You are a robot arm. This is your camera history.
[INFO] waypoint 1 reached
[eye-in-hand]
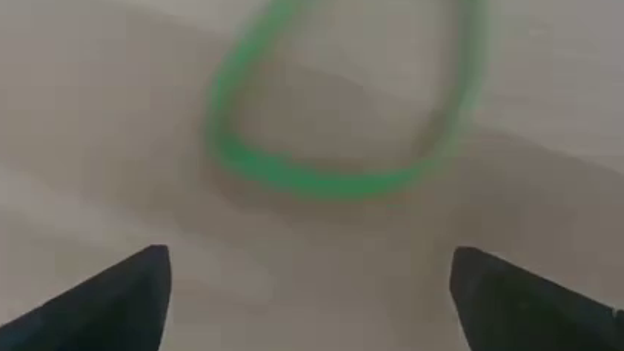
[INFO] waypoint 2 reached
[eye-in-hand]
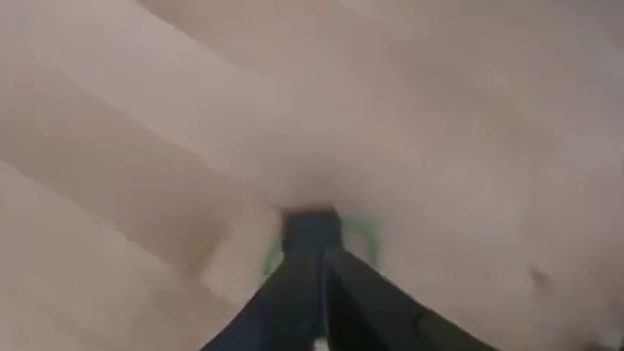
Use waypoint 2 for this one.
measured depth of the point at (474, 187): 223 mm.
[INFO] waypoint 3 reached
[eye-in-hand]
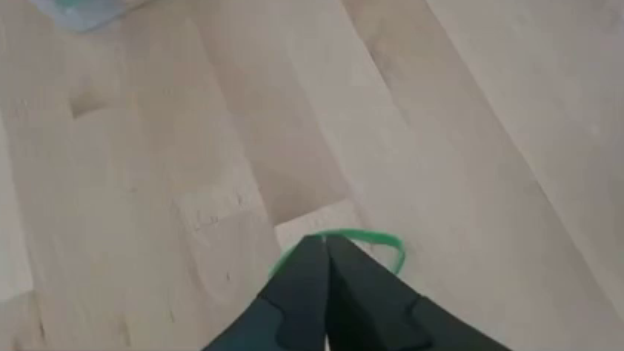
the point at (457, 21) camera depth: 308 mm.
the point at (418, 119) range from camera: 286 mm.
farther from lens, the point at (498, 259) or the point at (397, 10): The point at (397, 10).
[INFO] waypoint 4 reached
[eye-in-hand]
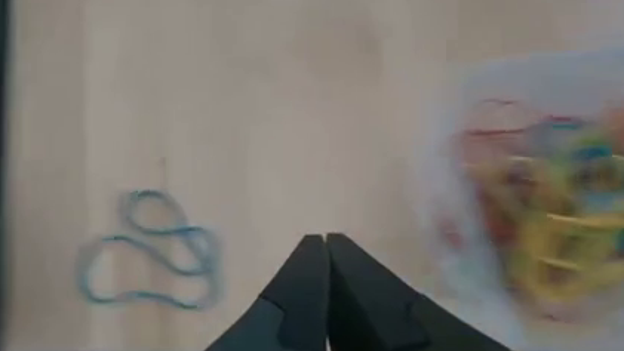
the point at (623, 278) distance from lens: 293 mm.
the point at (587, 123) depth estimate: 329 mm.
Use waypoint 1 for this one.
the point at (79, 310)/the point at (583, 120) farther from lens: The point at (583, 120).
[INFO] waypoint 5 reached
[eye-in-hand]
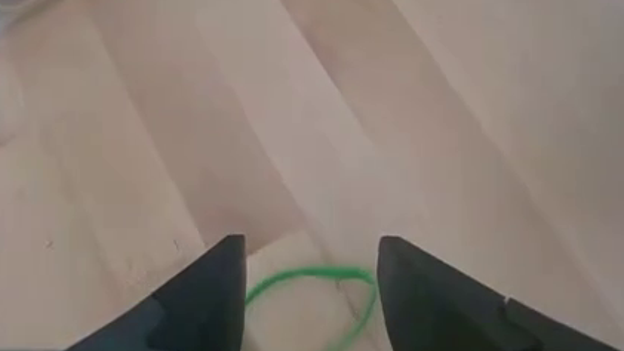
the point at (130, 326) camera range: 63 mm.
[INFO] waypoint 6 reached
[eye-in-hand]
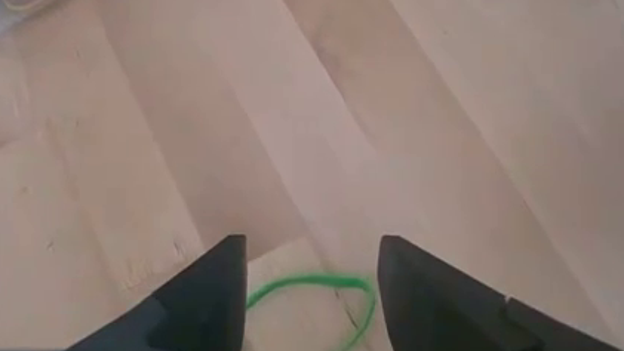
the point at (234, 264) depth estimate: 89 mm.
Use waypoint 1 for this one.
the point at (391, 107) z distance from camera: 111 mm.
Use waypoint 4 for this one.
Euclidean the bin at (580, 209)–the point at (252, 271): 191 mm.
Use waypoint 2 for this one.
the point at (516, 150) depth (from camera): 224 mm.
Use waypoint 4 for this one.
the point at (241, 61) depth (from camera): 306 mm.
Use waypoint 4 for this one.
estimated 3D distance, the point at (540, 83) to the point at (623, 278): 131 mm.
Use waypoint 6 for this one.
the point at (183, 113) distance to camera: 241 mm.
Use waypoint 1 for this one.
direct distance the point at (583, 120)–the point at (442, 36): 36 mm.
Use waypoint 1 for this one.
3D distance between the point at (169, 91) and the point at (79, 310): 59 mm.
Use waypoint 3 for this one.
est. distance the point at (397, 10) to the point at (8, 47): 265 mm.
